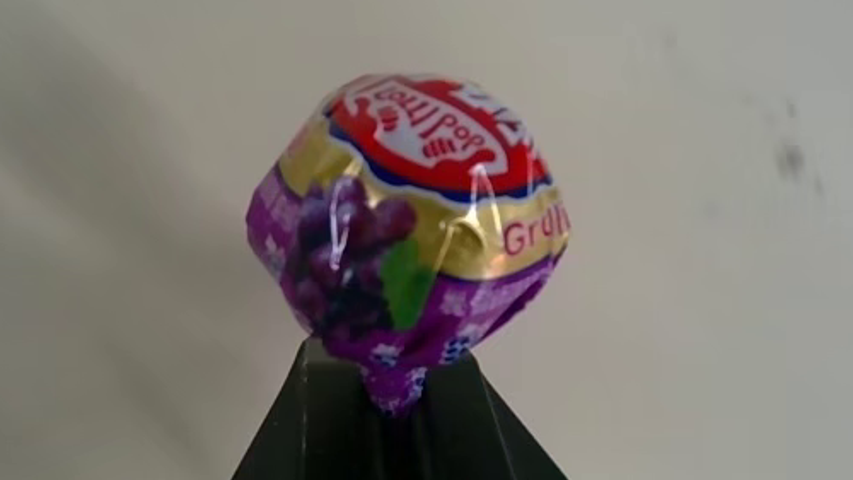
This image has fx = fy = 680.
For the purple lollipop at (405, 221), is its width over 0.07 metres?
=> no
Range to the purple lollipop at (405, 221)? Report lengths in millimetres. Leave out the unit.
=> 62
